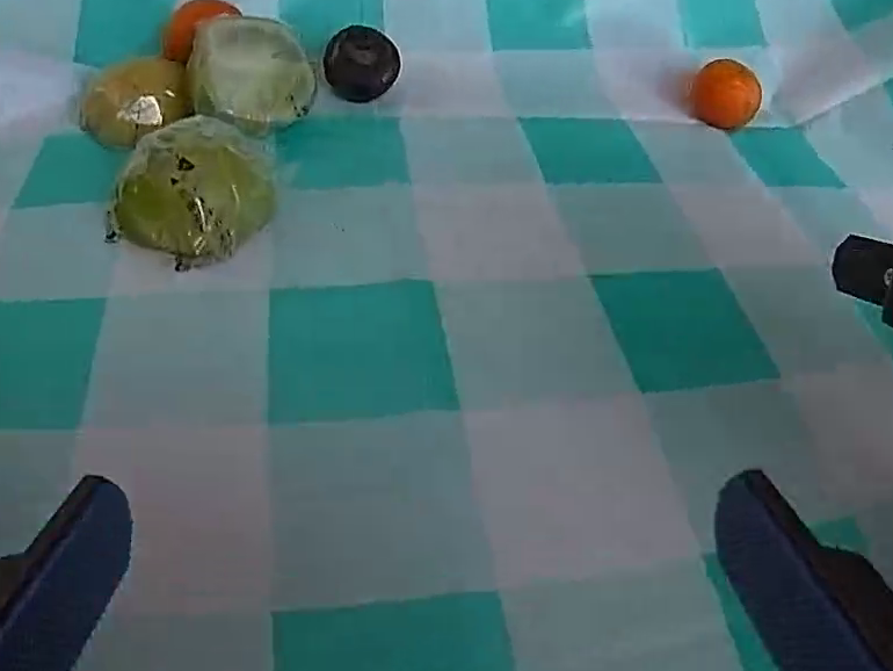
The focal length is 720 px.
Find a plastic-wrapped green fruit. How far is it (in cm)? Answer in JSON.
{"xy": [193, 196], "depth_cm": 23.1}
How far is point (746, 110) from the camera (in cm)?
33.9
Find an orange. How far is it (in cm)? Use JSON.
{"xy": [193, 13], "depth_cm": 31.3}
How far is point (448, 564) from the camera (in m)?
0.17
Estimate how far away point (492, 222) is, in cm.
27.5
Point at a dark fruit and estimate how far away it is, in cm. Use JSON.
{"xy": [360, 60], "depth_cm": 33.1}
